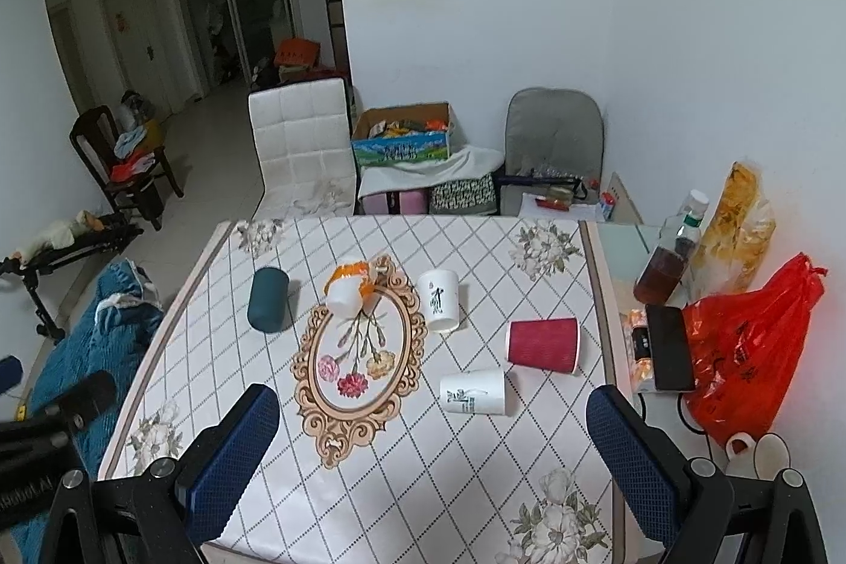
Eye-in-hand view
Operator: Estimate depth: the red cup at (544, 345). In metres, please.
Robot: 0.529 m
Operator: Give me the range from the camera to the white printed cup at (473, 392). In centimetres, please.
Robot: 49.2 cm
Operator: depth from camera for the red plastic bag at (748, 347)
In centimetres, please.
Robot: 39.8 cm
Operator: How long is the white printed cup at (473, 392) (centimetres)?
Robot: 9.0 cm
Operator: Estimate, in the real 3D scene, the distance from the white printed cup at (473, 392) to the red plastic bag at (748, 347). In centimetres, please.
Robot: 42.9 cm
